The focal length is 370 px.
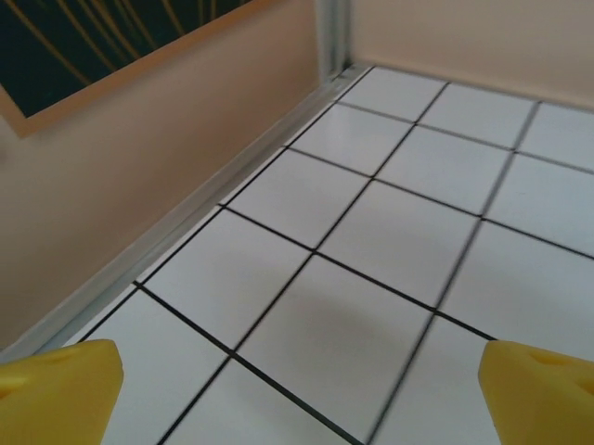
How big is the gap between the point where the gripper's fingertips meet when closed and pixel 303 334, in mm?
161

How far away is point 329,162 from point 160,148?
0.166m

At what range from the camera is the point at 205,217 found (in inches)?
13.12

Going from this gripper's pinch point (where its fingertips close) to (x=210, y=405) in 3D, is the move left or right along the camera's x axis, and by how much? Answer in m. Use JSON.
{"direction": "left", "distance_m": 0.054}

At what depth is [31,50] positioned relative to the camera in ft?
0.814

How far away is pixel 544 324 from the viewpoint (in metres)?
0.236

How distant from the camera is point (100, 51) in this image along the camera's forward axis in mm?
284

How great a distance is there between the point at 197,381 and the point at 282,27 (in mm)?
398

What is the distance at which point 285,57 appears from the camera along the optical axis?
1.504 feet

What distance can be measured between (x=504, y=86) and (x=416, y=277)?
311 mm

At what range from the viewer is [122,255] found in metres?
0.314

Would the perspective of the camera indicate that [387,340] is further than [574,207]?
No

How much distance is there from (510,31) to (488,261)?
0.969 ft

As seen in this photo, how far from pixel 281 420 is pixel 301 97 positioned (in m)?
0.414

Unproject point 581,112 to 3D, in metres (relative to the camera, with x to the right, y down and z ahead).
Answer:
(0.299, -0.117, 0.380)

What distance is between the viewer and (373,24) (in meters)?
0.493

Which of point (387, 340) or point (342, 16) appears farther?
point (342, 16)

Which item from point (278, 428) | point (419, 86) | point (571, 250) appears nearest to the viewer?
point (278, 428)

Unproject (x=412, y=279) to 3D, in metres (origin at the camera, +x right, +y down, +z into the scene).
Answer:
(0.086, 0.040, 0.269)

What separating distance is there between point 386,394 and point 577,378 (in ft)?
0.540

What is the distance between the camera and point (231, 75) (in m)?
0.396

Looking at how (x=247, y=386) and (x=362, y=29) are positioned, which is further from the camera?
(x=362, y=29)

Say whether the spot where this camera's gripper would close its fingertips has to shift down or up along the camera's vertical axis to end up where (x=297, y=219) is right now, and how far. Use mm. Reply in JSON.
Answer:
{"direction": "up", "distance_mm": 39}

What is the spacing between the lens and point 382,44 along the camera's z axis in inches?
19.85

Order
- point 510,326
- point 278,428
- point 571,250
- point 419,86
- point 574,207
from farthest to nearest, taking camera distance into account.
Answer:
point 419,86 > point 574,207 > point 571,250 > point 510,326 > point 278,428

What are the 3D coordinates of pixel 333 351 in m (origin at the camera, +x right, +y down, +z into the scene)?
(0.025, 0.083, 0.239)

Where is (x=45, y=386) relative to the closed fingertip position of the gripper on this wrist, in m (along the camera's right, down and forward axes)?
(-0.049, -0.004, -0.025)
